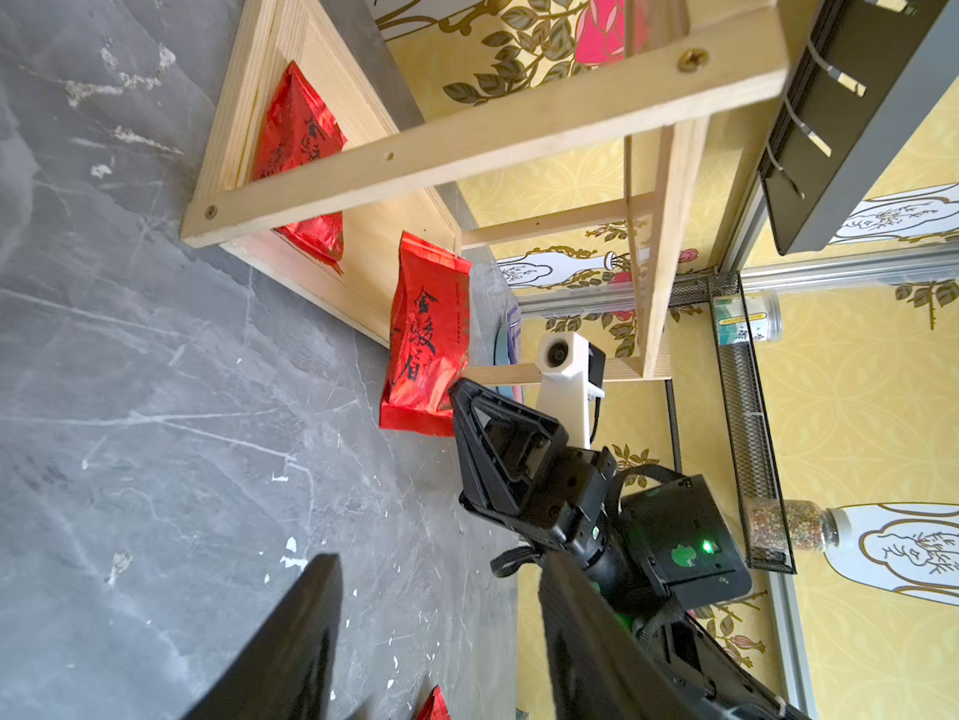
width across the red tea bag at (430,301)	5.0 centimetres.
